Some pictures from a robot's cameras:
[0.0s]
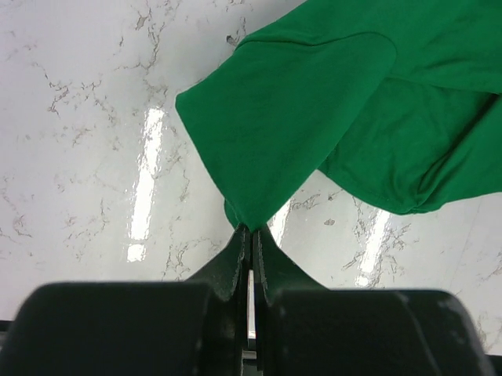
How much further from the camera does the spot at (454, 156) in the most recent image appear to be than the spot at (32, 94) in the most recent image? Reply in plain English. With the spot at (32, 94) in the most recent image set to zero depth, the spot at (454, 156) in the most recent image sits at 51 mm.
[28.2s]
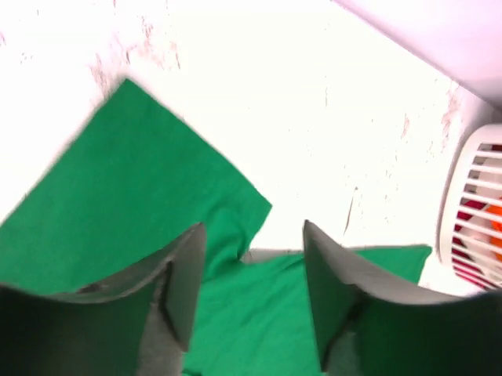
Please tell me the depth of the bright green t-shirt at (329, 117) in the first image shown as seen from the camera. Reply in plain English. The camera sees the bright green t-shirt at (329, 117) in the first image shown at a depth of 209 mm.
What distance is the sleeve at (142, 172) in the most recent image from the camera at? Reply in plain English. From the lens, the sleeve at (142, 172) in the most recent image is about 229 mm away.
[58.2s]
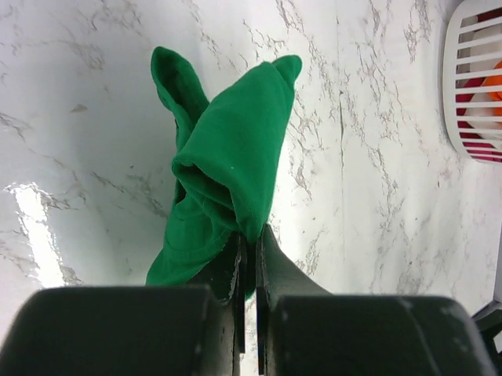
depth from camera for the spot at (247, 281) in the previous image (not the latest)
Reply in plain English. The distance between the lens and the spot at (247, 281) in the previous image (not the latest) is 303 mm.
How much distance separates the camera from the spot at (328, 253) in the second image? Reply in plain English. The depth of the spot at (328, 253) in the second image is 101 mm.
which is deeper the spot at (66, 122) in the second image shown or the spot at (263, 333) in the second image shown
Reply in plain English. Between the spot at (66, 122) in the second image shown and the spot at (263, 333) in the second image shown, the object deeper in the scene is the spot at (263, 333) in the second image shown.
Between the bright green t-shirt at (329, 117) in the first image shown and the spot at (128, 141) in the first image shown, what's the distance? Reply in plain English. The bright green t-shirt at (329, 117) in the first image shown and the spot at (128, 141) in the first image shown are 166 mm apart.
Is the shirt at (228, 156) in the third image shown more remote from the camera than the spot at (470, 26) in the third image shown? nope
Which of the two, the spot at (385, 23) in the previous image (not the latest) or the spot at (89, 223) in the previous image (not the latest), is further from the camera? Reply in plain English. Measured from the camera, the farther of the spot at (385, 23) in the previous image (not the latest) and the spot at (89, 223) in the previous image (not the latest) is the spot at (385, 23) in the previous image (not the latest).
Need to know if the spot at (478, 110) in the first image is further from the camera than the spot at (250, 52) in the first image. yep
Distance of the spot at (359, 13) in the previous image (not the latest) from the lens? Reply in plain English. The estimated depth of the spot at (359, 13) in the previous image (not the latest) from the camera is 307 mm.
